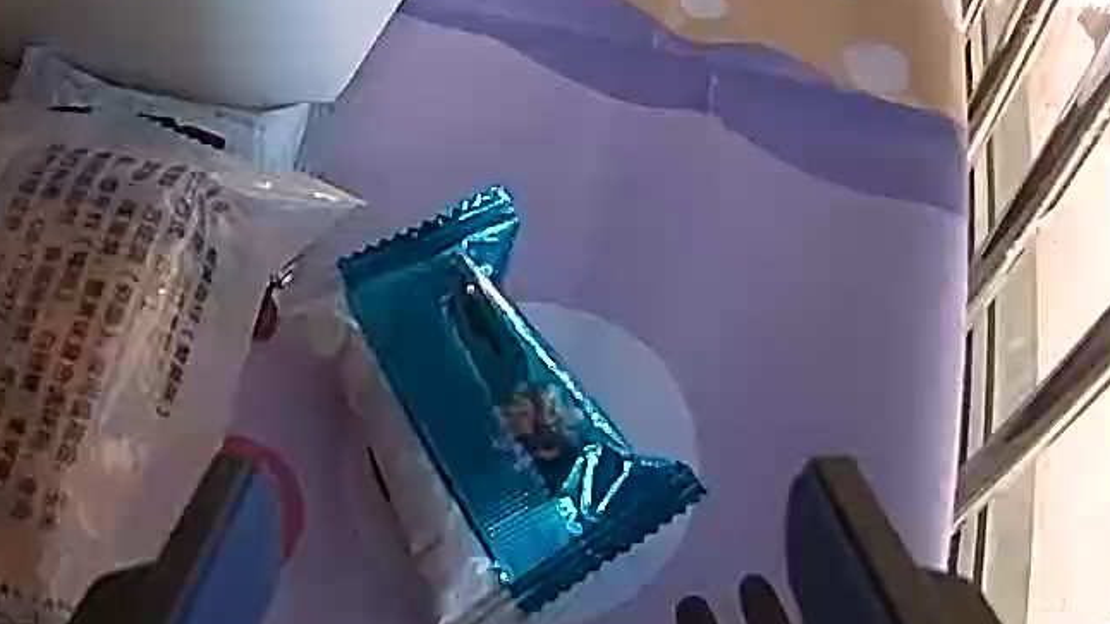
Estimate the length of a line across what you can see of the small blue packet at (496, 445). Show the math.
Real size: about 7.3 cm
Opposite edges: (366, 249), (583, 577)
Apparent size = sqrt((583 - 366)^2 + (577 - 249)^2) = 393 px
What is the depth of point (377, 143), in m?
0.242
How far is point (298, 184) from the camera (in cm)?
20.0
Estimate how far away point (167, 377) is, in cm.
16.8
